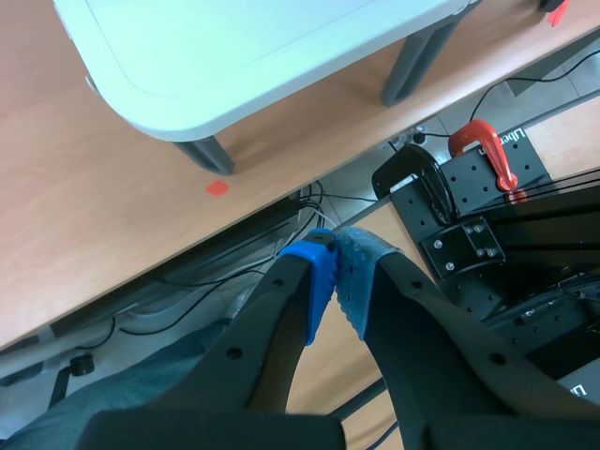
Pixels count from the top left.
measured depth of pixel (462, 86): 19.4 inches.
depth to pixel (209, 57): 9.9 inches.
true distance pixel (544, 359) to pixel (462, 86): 14.1 inches.
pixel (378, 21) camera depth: 10.3 inches.
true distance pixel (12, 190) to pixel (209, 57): 15.6 inches.
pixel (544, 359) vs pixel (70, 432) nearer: Pixel (544, 359).
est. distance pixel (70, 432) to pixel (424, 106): 30.8 inches.
